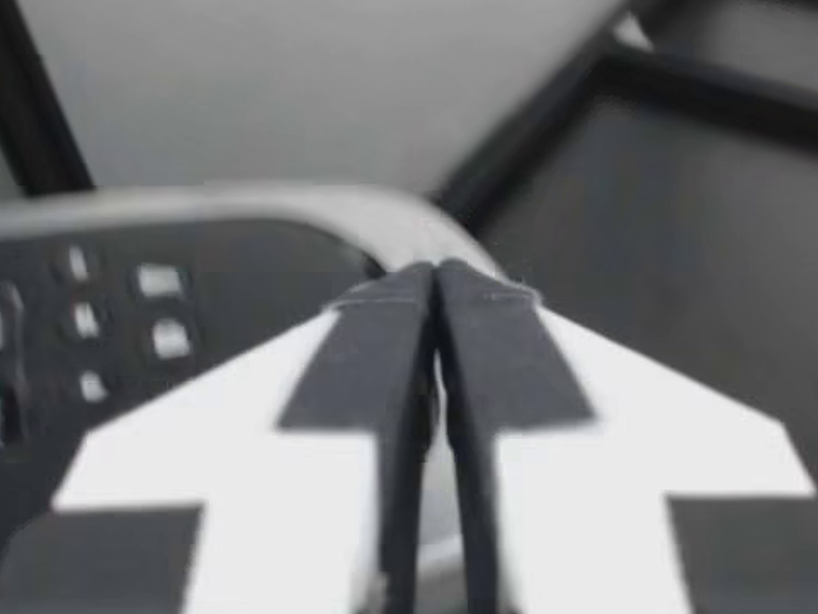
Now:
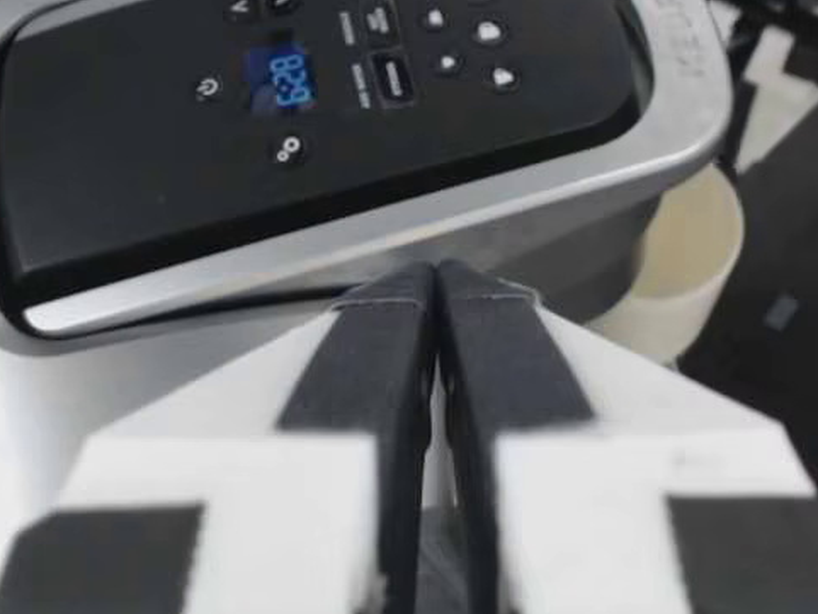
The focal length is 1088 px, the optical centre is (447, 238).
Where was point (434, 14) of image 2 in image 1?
[83, 313]
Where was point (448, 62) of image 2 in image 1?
[89, 385]
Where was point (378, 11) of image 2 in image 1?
out of view
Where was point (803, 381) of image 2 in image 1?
out of view
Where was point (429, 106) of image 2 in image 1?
[39, 459]
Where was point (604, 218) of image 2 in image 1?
out of view
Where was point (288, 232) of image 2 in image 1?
out of view
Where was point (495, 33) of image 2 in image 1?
[179, 340]
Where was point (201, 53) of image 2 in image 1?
out of view
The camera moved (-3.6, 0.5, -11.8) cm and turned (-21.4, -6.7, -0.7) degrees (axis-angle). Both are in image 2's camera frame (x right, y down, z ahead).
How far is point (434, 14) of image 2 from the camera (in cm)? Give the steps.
Same point in image 1: (83, 313)
Lens distortion: small
Without the rotation = (83, 313) rotated by (21.4, 6.7, 0.7) degrees = (210, -104)
Disparity in x = 210 - 434 = -224 px
Pixels from centre = 210 - 447 = -237 px
Depth = (focal length * move right - pixels from centre * move ahead) / disparity = (1088 * (-3.6) - (-237) * (-11.8)) / (-224) = (-3916.8 - 2796.6) / (-224) = -6713.4 / (-224) = 30.0 cm
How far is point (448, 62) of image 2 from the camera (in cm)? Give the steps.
Same point in image 1: (89, 385)
Lens distortion: small
Without the rotation = (89, 385) rotated by (21.4, 6.7, 0.7) degrees = (222, -30)
Disparity in x = 222 - 448 = -226 px
Pixels from centre = 222 - 447 = -225 px
Depth = (focal length * move right - pixels from centre * move ahead) / disparity = (1088 * (-3.6) - (-225) * (-11.8)) / (-226) = (-3916.8 - 2655) / (-226) = -6571.8 / (-226) = 29.1 cm
